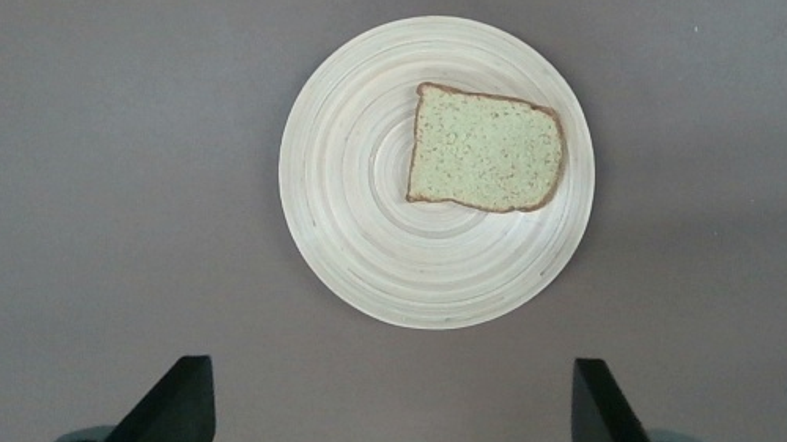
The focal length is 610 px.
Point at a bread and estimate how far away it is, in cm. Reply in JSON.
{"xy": [485, 150], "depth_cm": 58.3}
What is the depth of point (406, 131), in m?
0.613
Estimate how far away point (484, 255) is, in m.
0.608
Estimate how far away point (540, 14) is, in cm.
61.2
